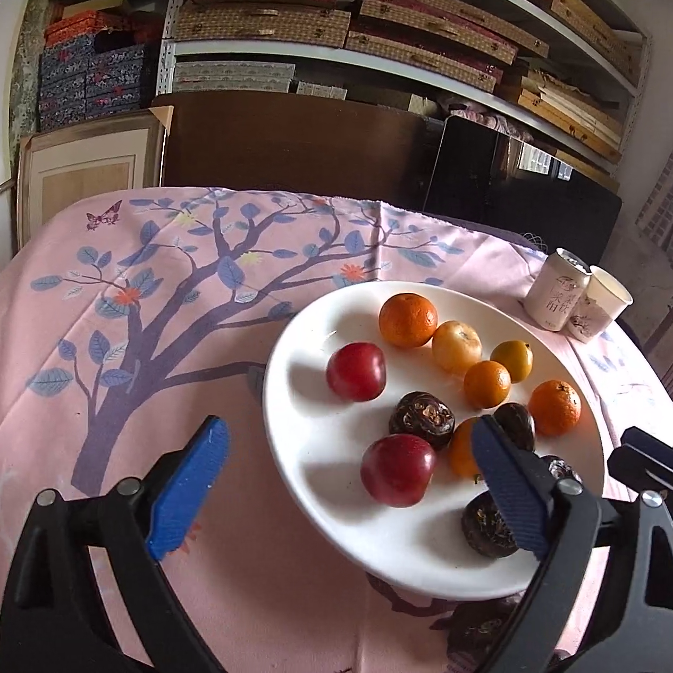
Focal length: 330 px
Depth check: which is nearer the camera, the white plate or the paper cup at pixel (606, 297)?
[A] the white plate
[B] the paper cup
A
How wide do my fingers need to spread to hold the small red tomato at pixel (358, 367)?
[A] 7.3 cm
[B] 14.3 cm
[C] 3.7 cm
C
camera to the small red tomato at pixel (358, 367) distance pls
[A] 10.4 cm
[B] 5.4 cm
[C] 38.2 cm
[D] 19.9 cm
D
